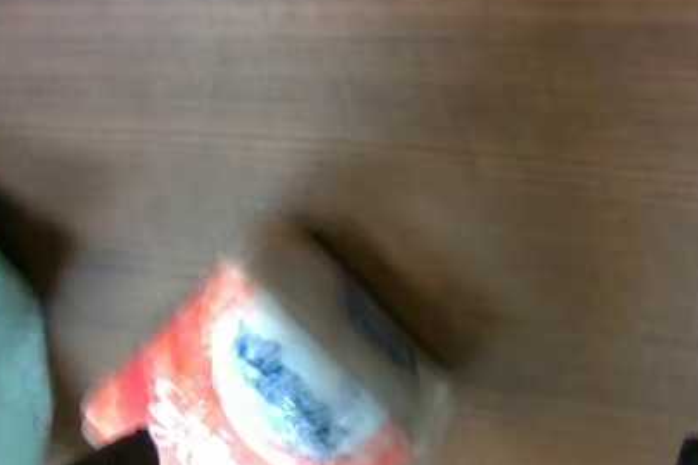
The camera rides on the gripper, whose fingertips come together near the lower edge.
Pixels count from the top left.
What is the distance between the camera and the packet seen at column 284, row 389?
A) 2.0 in B) 1.0 in C) 4.1 in
C)
to point at the packet seen at column 284, row 389 how must the gripper move in left right and up down
A) 1.0 in right, then 0.2 in up B) 1.0 in left, then 0.2 in up
B)
